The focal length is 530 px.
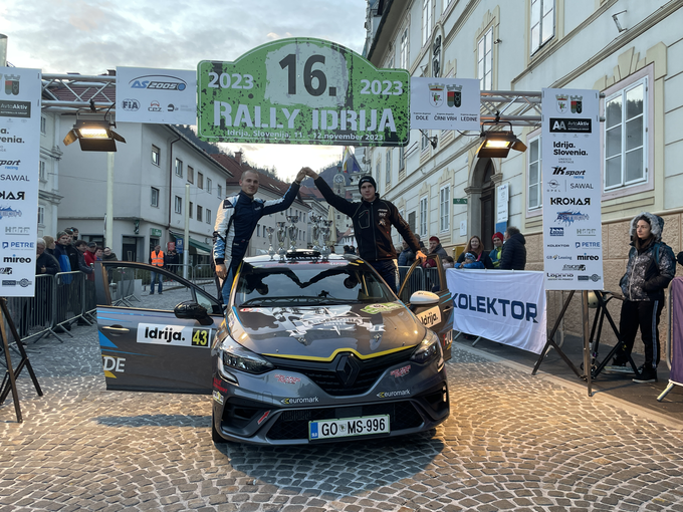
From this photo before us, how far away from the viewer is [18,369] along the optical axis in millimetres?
5020

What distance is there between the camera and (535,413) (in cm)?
475

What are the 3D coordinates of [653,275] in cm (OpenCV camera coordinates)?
(348, 22, 590)

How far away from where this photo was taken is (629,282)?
20.2 feet

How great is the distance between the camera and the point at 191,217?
41719 millimetres

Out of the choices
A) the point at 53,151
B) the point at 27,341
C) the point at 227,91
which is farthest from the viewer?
the point at 53,151

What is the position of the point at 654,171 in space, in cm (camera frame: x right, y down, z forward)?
(461, -125, 779)

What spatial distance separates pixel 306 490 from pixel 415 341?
123 centimetres

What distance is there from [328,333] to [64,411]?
2887 mm

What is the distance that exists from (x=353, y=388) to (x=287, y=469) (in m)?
0.69

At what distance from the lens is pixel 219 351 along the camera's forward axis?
371 cm

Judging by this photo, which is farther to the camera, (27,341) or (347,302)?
(27,341)

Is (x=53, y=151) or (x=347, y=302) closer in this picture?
(x=347, y=302)

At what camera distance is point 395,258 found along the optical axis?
20.7 ft

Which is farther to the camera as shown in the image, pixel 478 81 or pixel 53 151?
pixel 53 151

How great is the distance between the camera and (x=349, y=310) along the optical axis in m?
4.22

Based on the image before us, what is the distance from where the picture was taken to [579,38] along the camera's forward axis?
9.79 meters

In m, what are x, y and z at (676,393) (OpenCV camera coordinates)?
(3.42, 1.40, 5.41)

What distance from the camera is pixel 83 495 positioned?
10.1 feet

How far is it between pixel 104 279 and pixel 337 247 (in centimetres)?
2910

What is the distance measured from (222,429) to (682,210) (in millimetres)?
6835

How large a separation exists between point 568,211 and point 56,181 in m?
31.4

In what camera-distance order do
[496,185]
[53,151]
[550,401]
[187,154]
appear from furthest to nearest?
[187,154] > [53,151] > [496,185] > [550,401]
